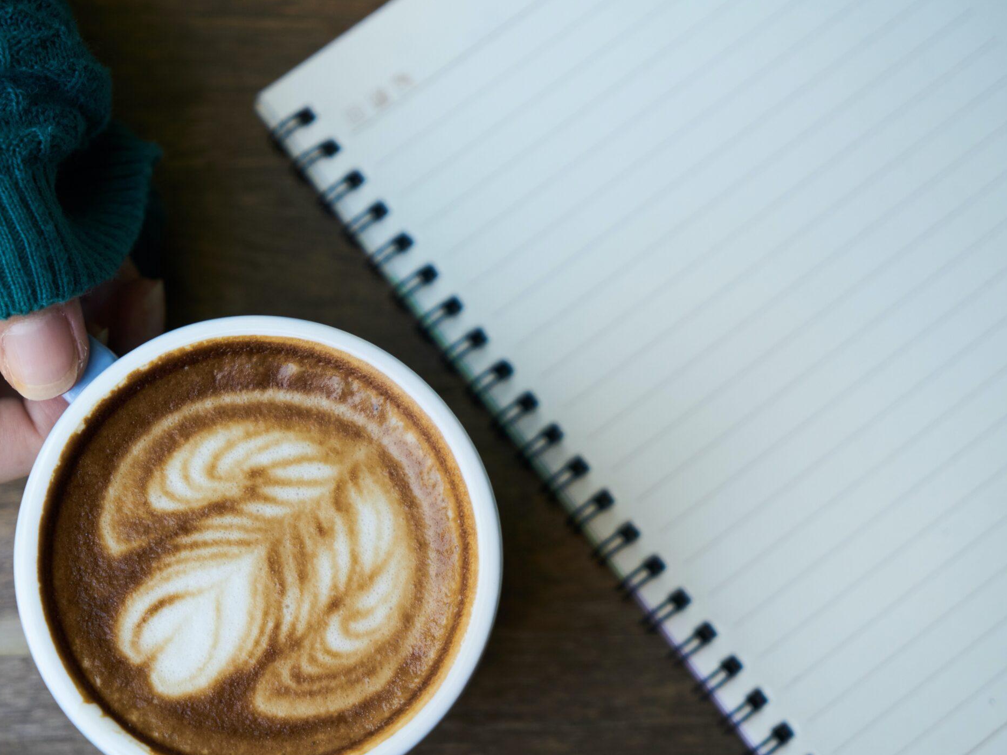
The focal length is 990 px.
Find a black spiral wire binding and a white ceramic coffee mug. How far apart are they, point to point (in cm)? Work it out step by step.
Black spiral wire binding: at (563, 483), depth ~ 24.2 cm
White ceramic coffee mug: at (127, 742), depth ~ 18.6 cm
Gap in the image plane ~ 10.3 cm
Depth gap = 24.2 - 18.6 = 5.6 cm
Total distance = sqrt(gap in the image plane**2 + depth gap**2) = sqrt(10.3**2 + 5.6**2) = 11.7 cm
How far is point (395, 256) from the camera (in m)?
0.24
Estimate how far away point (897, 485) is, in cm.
23.9
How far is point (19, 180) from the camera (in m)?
0.18
